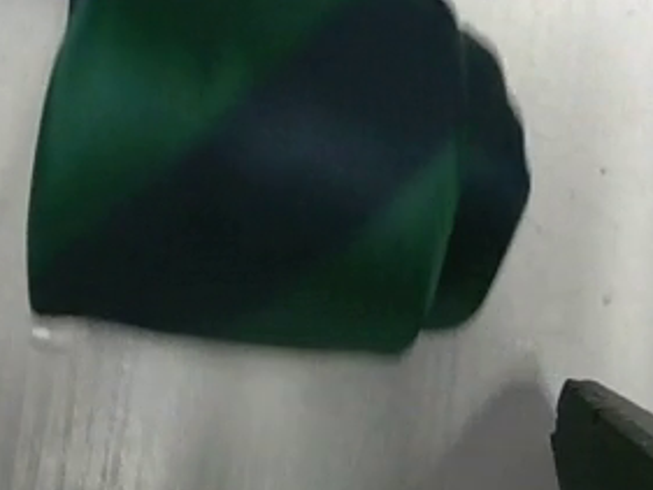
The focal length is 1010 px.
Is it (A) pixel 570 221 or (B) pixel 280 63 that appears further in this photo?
(A) pixel 570 221

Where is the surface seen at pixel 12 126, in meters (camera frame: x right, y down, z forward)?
(-0.051, -0.019, 0.161)

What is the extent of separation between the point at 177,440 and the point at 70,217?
0.168 ft

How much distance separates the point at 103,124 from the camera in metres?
0.110

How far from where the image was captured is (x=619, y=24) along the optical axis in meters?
0.175

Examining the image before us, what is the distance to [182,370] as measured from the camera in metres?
0.155

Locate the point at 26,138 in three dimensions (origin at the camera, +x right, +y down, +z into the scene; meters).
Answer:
(-0.048, -0.017, 0.161)

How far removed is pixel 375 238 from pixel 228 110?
2.2 cm

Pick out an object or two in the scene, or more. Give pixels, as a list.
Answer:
- half-rolled tie [247, 154]

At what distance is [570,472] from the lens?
14.1 centimetres

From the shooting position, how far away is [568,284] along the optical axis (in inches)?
6.43

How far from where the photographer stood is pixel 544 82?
0.172 meters

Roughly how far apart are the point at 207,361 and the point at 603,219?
2.69 inches

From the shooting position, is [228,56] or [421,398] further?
[421,398]

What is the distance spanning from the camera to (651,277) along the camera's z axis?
0.165 meters

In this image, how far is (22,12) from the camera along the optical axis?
0.545 feet
